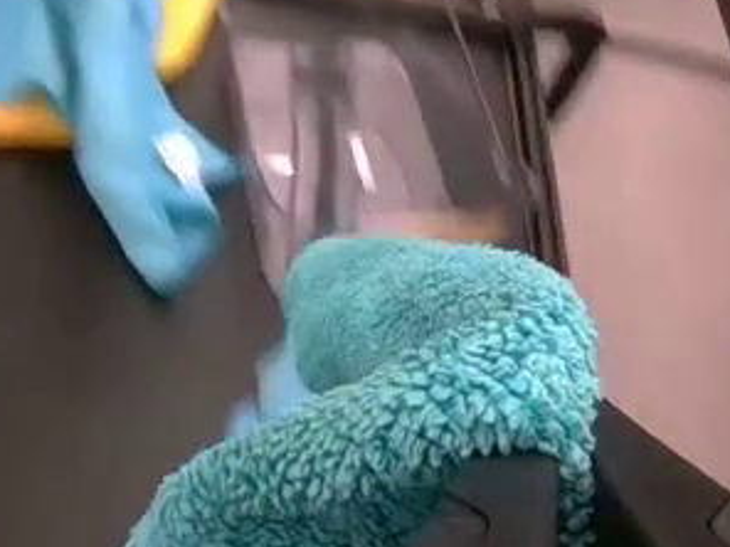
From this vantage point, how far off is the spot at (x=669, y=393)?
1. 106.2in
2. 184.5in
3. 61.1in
3
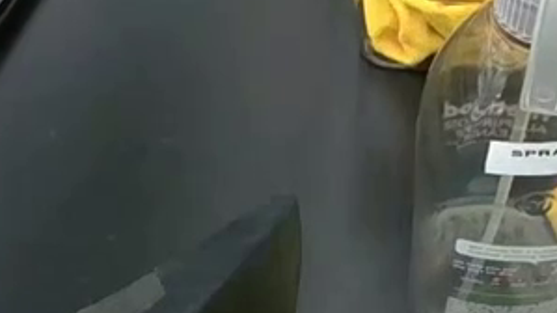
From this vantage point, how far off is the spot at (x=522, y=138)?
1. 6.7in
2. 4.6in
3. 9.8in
1
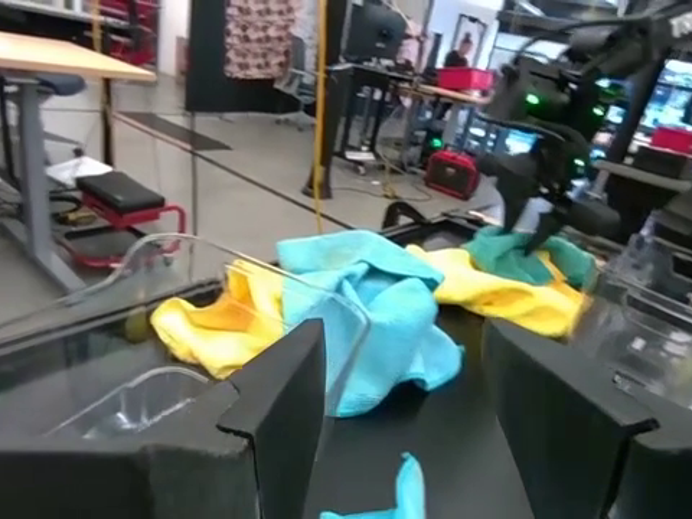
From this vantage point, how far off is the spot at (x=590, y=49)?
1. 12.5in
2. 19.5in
2
